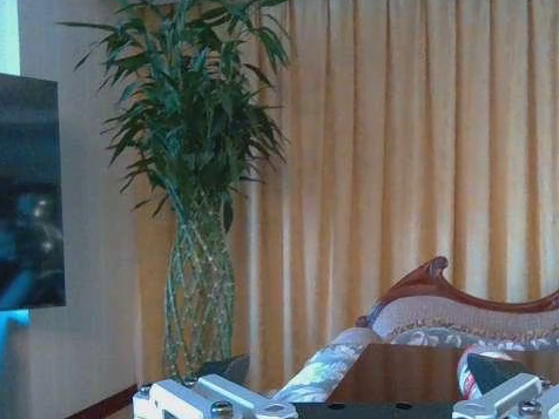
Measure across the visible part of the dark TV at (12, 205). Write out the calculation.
True span ≈ 93.3 cm
Endpoints: (12, 75), (12, 309)
Apparent span = 309 - 75 = 234 px
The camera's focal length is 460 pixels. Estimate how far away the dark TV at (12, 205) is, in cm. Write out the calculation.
Distance = focal length × true span / apparent span = 460 × 93.3 / 234 = 183.4 cm
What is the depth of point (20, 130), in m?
1.842
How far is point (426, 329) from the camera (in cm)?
166.8
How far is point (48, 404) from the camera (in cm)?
217.9
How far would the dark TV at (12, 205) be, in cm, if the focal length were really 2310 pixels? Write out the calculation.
Distance = focal length × true span / apparent span = 2310 × 93.3 / 234 = 921.0 cm
